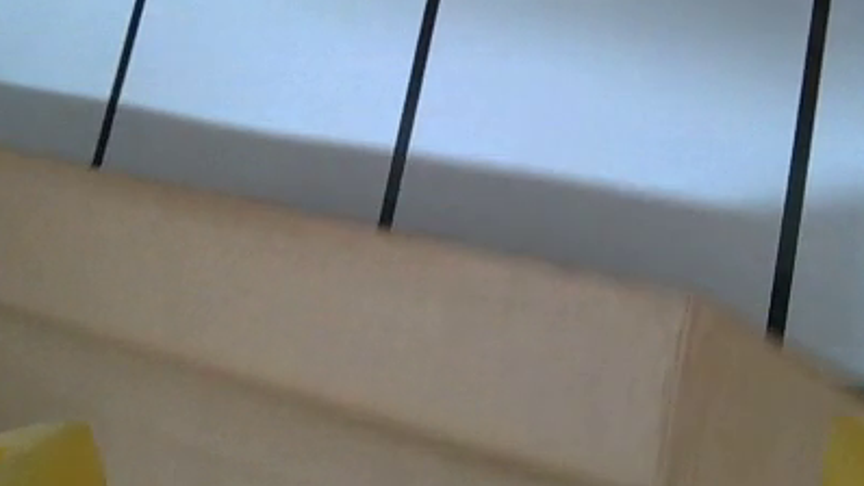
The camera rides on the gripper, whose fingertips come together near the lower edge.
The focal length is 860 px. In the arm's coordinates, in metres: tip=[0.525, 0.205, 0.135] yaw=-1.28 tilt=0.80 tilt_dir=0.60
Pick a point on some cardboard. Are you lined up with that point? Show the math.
Cardboard: pixel (380, 443)
Spot straight below the gripper: (611, 429)
Offset right in the picture ≈ -0.058 m
Offset up in the picture ≈ -0.002 m
Picture right, in the arm's axes = (cos(yaw), sin(yaw)) = (cos(-1.28), sin(-1.28)) = (0.287, -0.958)
Picture up, in the arm's axes = (-sin(yaw), cos(yaw)) = (0.958, 0.287)
Move = offset right × picture right + offset up × picture up = -0.058 × (0.287, -0.958) + (-0.002) × (0.958, 0.287) = (-0.019, 0.055) m
Target = tip + move = (0.525, 0.205) + (-0.019, 0.055) = (0.506, 0.260) m
Length of the move = √((-0.019)² + 0.055²) = 0.058 m
Lined up (within 0.02 m)? 0.058 ≥ 0.02, so no
